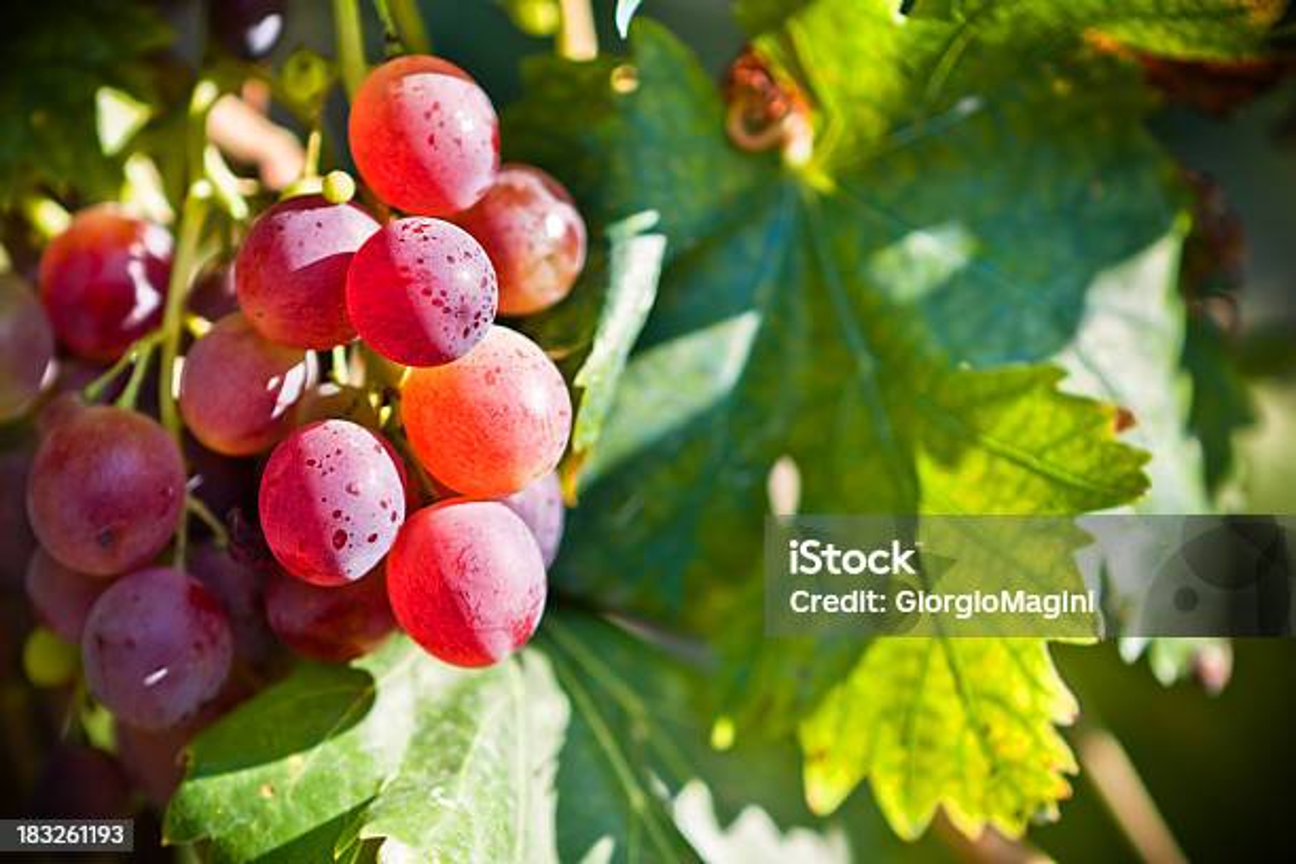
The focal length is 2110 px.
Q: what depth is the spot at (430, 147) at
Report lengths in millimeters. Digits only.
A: 253
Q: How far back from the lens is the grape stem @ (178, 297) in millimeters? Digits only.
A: 279
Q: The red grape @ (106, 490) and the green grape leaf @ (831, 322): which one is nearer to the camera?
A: red grape
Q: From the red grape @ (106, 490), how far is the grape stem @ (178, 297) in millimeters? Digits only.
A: 31
